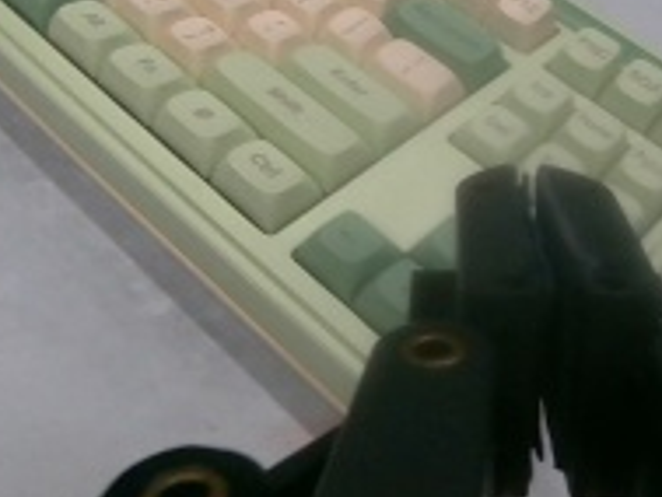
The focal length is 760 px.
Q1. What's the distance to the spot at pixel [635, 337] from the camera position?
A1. The camera is separated from the spot at pixel [635, 337] by 73 mm.

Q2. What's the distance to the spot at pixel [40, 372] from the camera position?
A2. The camera is separated from the spot at pixel [40, 372] by 186 mm.

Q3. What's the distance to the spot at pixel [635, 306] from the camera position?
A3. The camera is separated from the spot at pixel [635, 306] by 73 mm.

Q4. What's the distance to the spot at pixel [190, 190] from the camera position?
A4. The camera is separated from the spot at pixel [190, 190] by 195 mm.

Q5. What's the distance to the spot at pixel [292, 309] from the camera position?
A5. The camera is separated from the spot at pixel [292, 309] by 177 mm.

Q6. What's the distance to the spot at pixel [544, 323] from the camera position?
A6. The camera is separated from the spot at pixel [544, 323] by 77 mm.

